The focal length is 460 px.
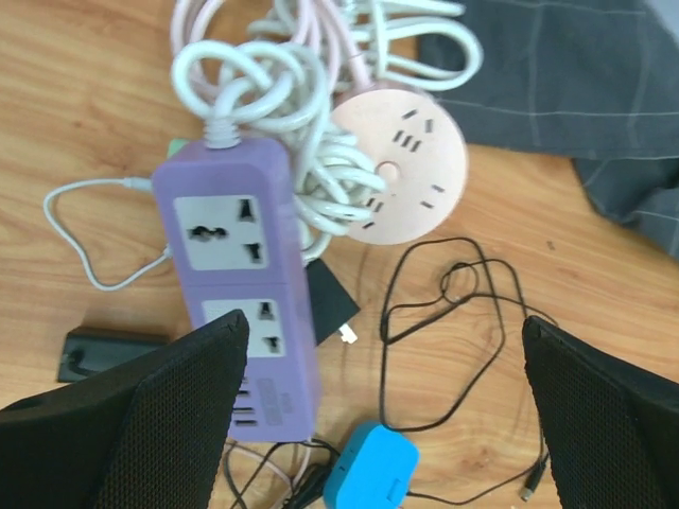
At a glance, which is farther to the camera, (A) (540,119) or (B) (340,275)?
(A) (540,119)

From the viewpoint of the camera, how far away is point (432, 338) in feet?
1.139

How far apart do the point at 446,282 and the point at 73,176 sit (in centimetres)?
25.6

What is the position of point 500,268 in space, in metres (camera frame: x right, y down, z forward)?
(0.134, 0.012, 0.369)

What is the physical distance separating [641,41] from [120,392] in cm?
45.7

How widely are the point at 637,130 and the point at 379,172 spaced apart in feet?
0.874

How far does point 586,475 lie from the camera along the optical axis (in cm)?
9.2

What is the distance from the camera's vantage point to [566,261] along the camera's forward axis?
391 mm

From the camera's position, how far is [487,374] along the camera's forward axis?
362 millimetres

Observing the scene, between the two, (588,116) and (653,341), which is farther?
(653,341)

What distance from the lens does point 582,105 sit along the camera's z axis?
0.379 meters

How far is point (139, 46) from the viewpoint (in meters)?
0.290

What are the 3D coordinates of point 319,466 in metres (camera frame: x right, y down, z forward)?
(-0.013, 0.141, 0.305)

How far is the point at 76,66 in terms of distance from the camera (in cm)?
28.0

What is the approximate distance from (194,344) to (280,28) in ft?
0.754

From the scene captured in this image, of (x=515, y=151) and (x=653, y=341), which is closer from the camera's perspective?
(x=515, y=151)

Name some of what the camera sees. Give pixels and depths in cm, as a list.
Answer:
- round pink socket (400,163): 28.4 cm
- black plug (333,308): 28.9 cm
- blue adapter (372,467): 30.0 cm

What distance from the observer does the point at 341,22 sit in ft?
0.857
